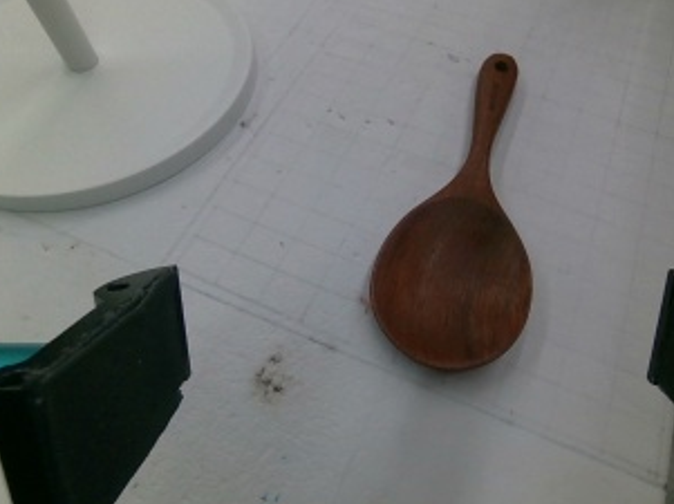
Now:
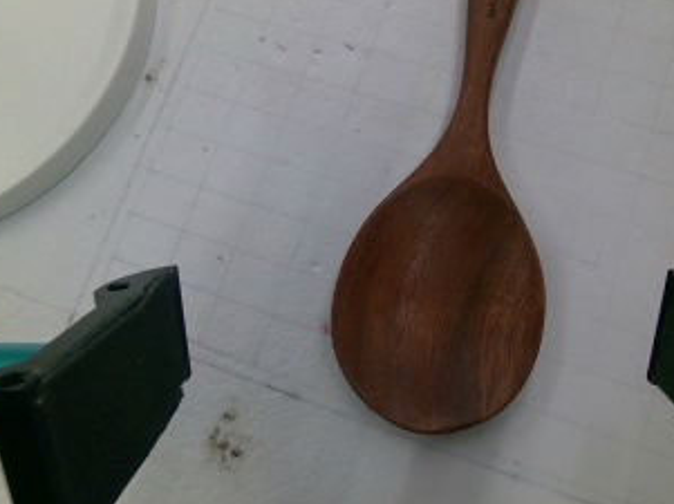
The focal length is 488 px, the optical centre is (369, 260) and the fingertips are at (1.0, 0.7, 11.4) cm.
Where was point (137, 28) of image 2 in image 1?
[243, 92]
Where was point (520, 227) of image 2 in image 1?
[513, 234]
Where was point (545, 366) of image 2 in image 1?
[532, 338]
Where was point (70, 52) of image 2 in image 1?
[191, 100]
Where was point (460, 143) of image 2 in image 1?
[470, 178]
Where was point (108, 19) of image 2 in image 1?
[223, 84]
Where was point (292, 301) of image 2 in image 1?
[336, 278]
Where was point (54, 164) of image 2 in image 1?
[164, 167]
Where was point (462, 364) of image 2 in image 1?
[469, 326]
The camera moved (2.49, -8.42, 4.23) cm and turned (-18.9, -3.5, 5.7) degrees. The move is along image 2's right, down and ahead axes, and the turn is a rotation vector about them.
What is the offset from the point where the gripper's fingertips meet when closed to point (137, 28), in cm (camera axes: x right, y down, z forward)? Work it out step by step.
Match in image 1: (243, 92)
Lens distortion: small
With the camera's turn undone = (243, 92) rotated by (18.9, 3.5, -5.7) degrees = (226, -99)
Parallax in y = -99 - 28 = -127 px
Pixels from centre = -99 - 260 = -359 px
Depth = (focal length × move down - pixels from centre × move ahead) / parallax = (488 × (-8.42) - (-359) × 4.23) / (-127) = (-4108.96 - (-1518.57)) / (-127) = -2590.39 / (-127) = 20.4 cm
Right of the camera = (x - centre x) × depth / focal length = (137 - 369) × 20.4 / 488 = -9.7 cm
Down from the camera = (y - centre y) × depth / focal length = (28 - 260) × 20.4 / 488 = -9.7 cm
From the fingertips = (right, down, depth) - fingertips = (-9.7, -9.7, 20.4) - (1.0, 0.7, 11.4) = (-10.7, -10.4, 9.0) cm
Between the fingers? no
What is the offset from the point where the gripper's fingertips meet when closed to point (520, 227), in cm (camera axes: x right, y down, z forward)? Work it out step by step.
Match in image 1: (513, 234)
Lens distortion: small
With the camera's turn undone = (513, 234) rotated by (18.9, 3.5, -5.7) degrees = (548, 43)
Parallax in y = 43 - 227 = -184 px
Pixels from centre = 43 - 260 = -217 px
Depth = (focal length × move down - pixels from centre × move ahead) / parallax = (488 × (-8.42) - (-217) × 4.23) / (-184) = (-4108.96 - (-917.91)) / (-184) = -3191.05 / (-184) = 17.3 cm
Right of the camera = (x - centre x) × depth / focal length = (520 - 369) × 17.3 / 488 = 5.4 cm
Down from the camera = (y - centre y) × depth / focal length = (227 - 260) × 17.3 / 488 = -1.2 cm
From the fingertips = (right, down, depth) - fingertips = (5.4, -1.2, 17.3) - (1.0, 0.7, 11.4) = (4.4, -1.9, 5.9) cm
Between the fingers? no
